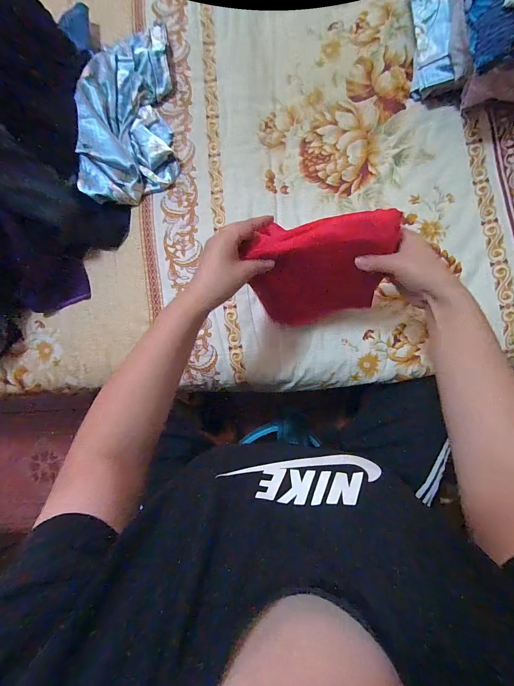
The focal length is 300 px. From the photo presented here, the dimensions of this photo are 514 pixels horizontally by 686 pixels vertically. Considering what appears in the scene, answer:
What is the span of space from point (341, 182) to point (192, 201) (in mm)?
285

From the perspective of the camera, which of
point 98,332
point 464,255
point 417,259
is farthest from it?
point 98,332

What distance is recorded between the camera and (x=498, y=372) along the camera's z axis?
308mm

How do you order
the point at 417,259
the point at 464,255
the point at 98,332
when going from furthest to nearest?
the point at 98,332 > the point at 464,255 > the point at 417,259

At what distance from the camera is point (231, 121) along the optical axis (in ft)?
1.914

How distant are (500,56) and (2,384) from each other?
0.969 m

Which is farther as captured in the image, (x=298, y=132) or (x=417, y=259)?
(x=298, y=132)

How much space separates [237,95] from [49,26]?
366 mm

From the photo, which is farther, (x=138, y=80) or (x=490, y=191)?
(x=138, y=80)

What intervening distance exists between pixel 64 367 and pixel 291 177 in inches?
22.39

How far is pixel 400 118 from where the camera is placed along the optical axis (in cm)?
55.0

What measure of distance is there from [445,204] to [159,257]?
0.522m

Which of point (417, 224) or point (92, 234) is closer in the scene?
point (417, 224)

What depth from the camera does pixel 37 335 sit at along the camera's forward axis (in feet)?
1.902

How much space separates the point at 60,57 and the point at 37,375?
597mm

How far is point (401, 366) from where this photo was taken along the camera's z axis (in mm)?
516

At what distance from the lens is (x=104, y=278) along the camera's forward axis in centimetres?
56.8

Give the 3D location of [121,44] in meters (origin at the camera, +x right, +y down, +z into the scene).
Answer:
(-0.273, -0.599, 0.602)

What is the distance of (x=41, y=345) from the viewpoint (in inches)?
22.83

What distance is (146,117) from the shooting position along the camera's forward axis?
59.0cm

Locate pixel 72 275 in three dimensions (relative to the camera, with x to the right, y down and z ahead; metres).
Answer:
(-0.358, -0.130, 0.579)

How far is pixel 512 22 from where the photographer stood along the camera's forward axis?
382mm

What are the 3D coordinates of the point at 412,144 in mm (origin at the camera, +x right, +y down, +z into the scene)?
(281, -359, 542)
